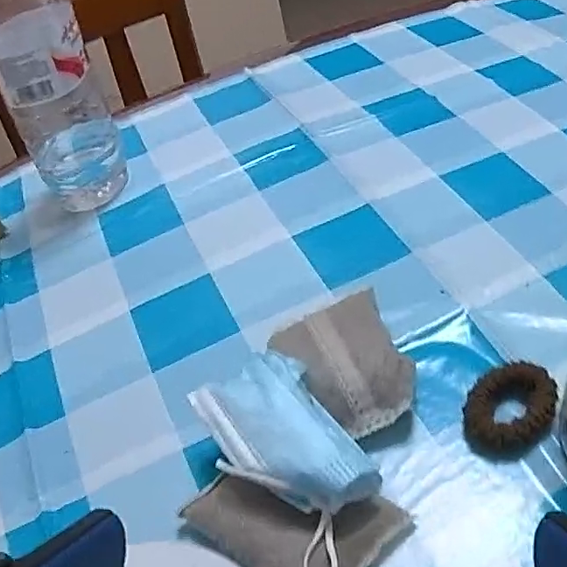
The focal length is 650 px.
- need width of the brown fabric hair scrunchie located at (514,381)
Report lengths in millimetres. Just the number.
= 43
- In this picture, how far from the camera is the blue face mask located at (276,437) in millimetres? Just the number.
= 266
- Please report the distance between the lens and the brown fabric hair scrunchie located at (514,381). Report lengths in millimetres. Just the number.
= 308
